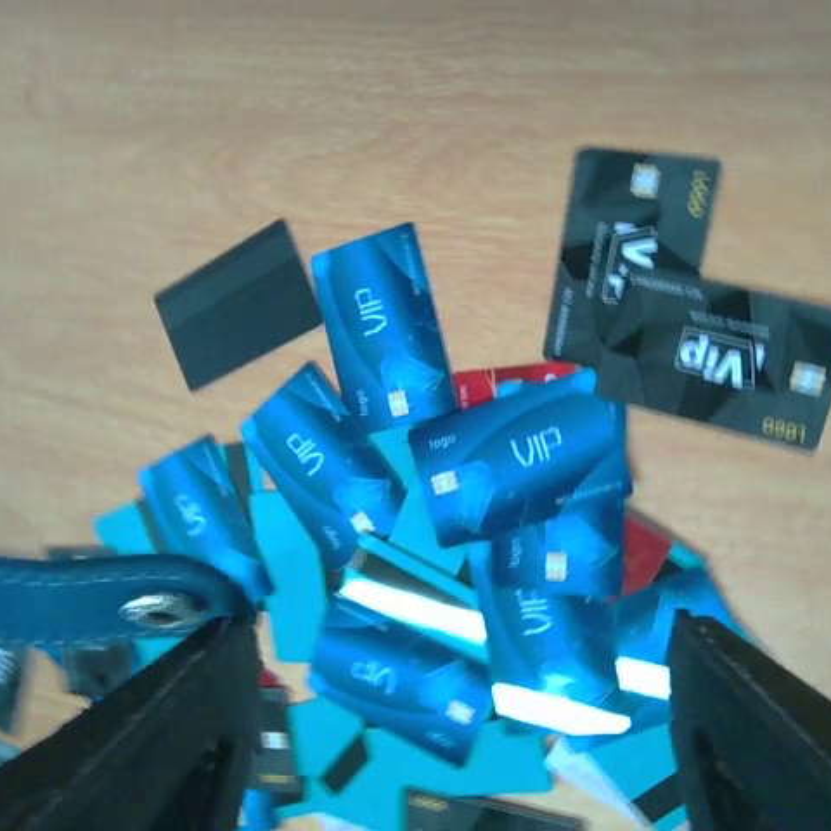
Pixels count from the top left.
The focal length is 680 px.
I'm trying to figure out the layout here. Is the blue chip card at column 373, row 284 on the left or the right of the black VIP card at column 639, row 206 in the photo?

left

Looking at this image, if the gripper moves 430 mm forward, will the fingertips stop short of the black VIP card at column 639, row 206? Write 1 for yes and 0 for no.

0

